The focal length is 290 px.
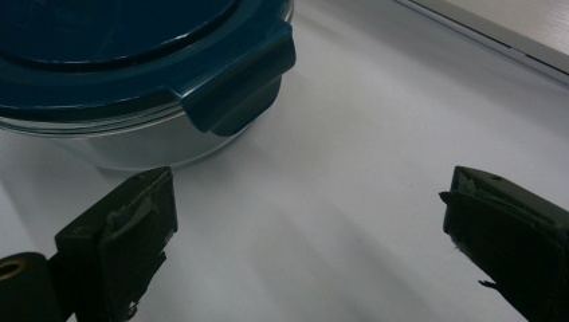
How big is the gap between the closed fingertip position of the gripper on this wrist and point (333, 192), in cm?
3.9

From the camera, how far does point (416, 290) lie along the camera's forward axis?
122 mm

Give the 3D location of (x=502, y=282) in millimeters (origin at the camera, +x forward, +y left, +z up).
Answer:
(71, -53, -30)

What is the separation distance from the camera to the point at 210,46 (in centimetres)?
10.5

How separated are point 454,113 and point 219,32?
14.1 centimetres

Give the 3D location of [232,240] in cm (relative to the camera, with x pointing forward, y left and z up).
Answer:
(13.5, 2.4, -3.7)

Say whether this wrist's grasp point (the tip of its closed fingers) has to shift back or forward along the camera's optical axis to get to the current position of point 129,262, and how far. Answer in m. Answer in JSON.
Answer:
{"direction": "back", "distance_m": 0.047}

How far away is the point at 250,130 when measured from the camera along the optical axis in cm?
16.8

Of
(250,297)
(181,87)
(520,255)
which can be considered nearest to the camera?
(520,255)

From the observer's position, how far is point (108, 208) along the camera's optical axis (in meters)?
0.065

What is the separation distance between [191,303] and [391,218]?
0.097 meters

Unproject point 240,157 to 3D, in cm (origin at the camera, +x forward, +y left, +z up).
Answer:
(15.8, 2.3, 0.2)

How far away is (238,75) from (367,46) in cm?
13.7

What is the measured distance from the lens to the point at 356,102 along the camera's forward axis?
177mm

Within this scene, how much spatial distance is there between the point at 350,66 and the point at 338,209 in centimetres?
10.3

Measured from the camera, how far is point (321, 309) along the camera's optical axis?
0.119 meters

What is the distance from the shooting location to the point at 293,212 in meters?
0.141

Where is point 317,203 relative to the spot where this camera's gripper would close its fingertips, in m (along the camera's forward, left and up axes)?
(0.031, -0.008, -0.014)

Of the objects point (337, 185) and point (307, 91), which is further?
point (307, 91)

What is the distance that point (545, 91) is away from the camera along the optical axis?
178 millimetres

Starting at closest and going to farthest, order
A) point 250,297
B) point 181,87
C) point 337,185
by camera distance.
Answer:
point 181,87
point 250,297
point 337,185

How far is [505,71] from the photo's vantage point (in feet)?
0.616

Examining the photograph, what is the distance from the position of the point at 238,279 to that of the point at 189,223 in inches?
1.41

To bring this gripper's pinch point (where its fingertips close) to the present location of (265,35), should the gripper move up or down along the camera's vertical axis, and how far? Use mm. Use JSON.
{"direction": "up", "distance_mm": 52}

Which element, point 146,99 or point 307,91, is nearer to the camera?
point 146,99

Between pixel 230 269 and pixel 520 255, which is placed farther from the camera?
pixel 230 269

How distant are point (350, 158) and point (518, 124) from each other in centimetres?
10.1
